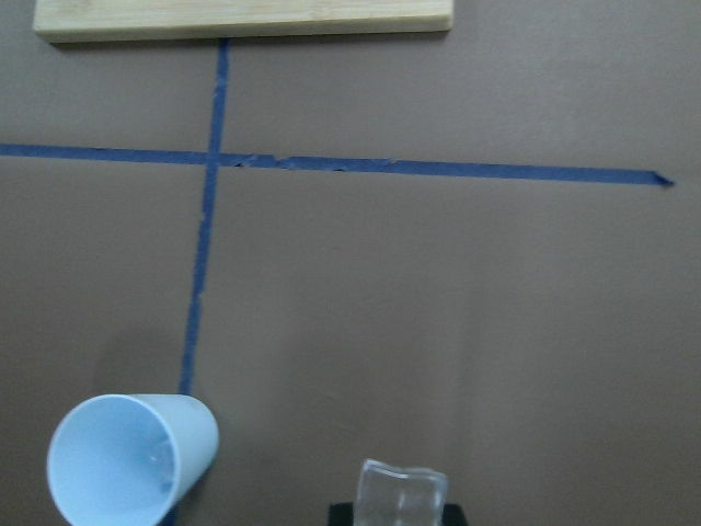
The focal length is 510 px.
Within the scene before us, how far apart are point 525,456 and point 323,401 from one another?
0.136 metres

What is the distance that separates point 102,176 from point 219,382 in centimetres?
18.5

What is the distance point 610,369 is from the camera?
32.5cm

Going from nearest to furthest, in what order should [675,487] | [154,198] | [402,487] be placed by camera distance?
1. [402,487]
2. [675,487]
3. [154,198]

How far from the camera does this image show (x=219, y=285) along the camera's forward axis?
0.369 metres

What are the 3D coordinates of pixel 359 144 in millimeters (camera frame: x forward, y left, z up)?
(367, -6, 85)

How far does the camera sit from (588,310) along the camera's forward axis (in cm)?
33.1

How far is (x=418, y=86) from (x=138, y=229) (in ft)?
0.770

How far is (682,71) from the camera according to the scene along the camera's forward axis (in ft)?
1.119

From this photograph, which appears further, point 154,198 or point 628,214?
point 154,198

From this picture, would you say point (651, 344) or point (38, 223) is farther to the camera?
point (38, 223)

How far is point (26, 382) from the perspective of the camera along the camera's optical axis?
382 mm

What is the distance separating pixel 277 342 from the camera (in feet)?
1.173

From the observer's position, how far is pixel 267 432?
35.0 centimetres

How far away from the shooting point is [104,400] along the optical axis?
288 millimetres

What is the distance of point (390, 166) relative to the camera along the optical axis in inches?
14.24

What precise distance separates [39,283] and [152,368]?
4.57 inches

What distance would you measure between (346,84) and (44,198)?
0.253m

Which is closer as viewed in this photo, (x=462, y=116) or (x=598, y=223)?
(x=598, y=223)

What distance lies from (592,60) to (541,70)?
0.112 feet

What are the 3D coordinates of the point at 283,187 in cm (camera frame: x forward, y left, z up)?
(37.1, 5.0, 5.4)

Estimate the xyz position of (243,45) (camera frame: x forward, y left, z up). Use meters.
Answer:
(0.391, 0.083, 0.167)

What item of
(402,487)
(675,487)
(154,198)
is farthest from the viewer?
(154,198)
